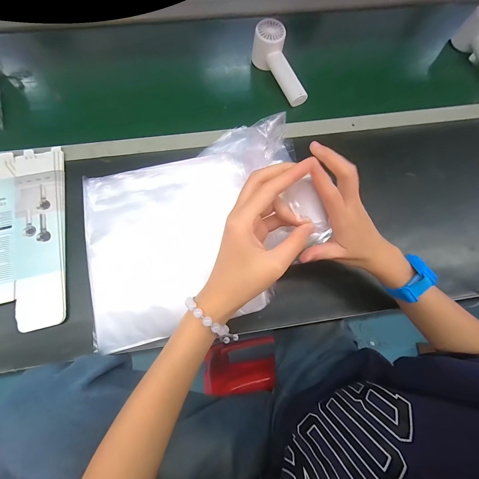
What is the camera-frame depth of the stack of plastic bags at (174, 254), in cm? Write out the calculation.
Edges: (161, 164), (161, 339)
Real size across the line of sight ≈ 25.3 cm
Size in pixels = 339 − 164 = 175 px
Focal length ≈ 240 px
Distance = focal length × real size / size in pixels = 240 × 25.3 / 175 = 34.7 cm
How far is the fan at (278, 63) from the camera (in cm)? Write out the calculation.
Edges: (262, 19), (291, 107)
Real size across the line of sight ≈ 17.0 cm
Size in pixels = √((291 − 262)² + (107 − 19)²) = 93 px
Distance = focal length × real size / size in pixels = 240 × 17.0 / 93 = 43.9 cm
